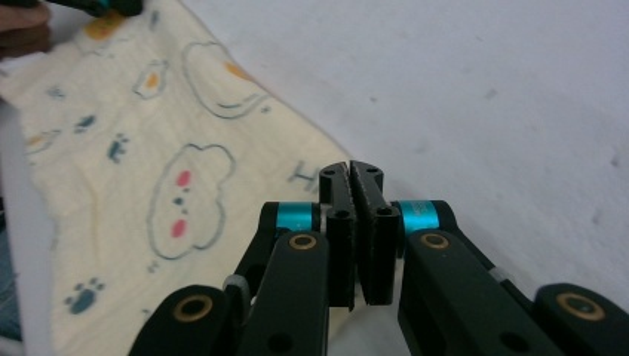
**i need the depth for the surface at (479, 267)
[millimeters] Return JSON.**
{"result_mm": 60}

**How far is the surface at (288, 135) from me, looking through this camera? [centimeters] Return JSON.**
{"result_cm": 14.5}

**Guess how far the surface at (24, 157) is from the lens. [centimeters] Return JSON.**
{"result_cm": 23.0}

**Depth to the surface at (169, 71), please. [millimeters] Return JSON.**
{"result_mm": 203}

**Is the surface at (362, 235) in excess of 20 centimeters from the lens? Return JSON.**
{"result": false}

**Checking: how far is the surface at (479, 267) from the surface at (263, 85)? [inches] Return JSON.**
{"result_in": 5.3}

